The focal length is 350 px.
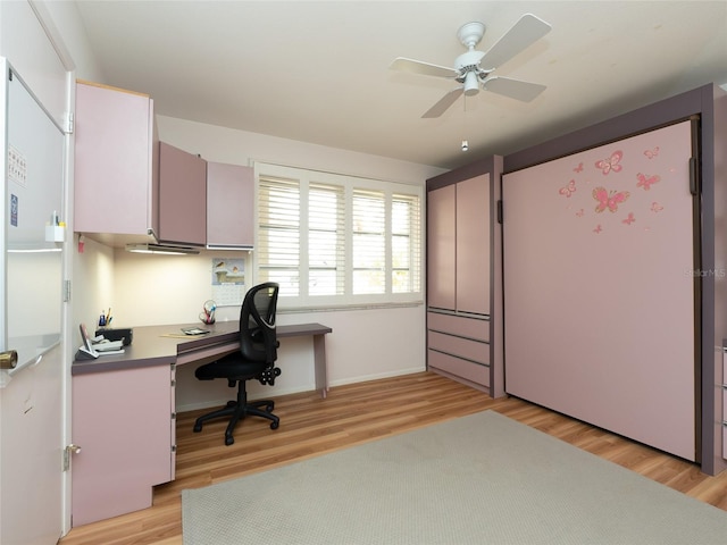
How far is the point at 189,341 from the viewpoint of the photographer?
2348mm

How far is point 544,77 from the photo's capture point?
8.24 ft

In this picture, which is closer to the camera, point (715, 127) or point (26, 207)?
point (26, 207)

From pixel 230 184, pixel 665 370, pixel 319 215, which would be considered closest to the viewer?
pixel 665 370

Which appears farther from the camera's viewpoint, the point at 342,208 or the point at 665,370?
the point at 342,208

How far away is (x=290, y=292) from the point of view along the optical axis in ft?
12.1

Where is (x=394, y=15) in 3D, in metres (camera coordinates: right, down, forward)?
(0.17, -1.42, 1.90)

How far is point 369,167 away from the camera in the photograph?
4.15m

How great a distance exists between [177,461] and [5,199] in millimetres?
1963

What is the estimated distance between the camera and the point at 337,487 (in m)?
2.06

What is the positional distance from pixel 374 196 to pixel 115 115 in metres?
2.74

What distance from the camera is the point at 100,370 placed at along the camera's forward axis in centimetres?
175

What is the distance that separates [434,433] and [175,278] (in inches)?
104

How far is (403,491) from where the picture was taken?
2.03 m

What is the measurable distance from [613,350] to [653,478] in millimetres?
866

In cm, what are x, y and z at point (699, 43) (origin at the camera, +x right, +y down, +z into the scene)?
(207, -141, 213)

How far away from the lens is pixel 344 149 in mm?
3988

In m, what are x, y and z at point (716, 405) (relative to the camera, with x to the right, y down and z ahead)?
(2.23, 0.84, 2.19)

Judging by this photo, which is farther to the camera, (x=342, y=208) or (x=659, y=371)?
(x=342, y=208)

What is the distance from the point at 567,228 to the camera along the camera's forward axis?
117 inches

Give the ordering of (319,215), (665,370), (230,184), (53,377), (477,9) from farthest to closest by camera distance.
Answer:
(319,215) → (230,184) → (665,370) → (477,9) → (53,377)

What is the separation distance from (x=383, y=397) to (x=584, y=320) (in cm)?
198

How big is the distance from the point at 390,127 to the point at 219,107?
5.09ft
